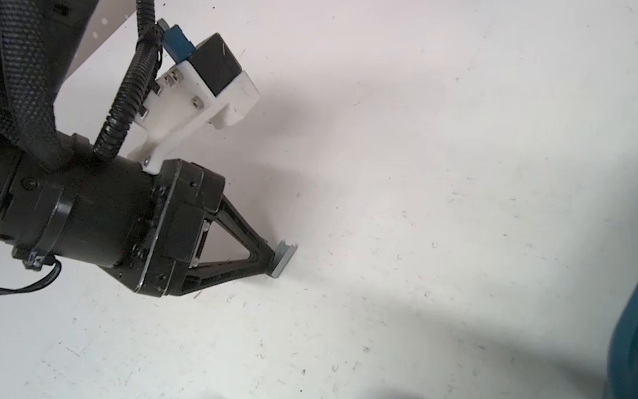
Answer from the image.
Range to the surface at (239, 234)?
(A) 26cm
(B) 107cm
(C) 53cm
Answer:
A
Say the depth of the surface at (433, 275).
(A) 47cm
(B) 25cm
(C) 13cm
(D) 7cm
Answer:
B
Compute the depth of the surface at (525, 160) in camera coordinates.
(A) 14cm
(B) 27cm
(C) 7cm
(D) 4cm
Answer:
B
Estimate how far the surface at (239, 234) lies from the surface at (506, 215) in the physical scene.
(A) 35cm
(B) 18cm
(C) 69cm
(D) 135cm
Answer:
B
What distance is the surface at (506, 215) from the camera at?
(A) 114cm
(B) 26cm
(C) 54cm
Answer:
B
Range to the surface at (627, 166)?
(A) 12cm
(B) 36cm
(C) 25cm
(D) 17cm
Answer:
C
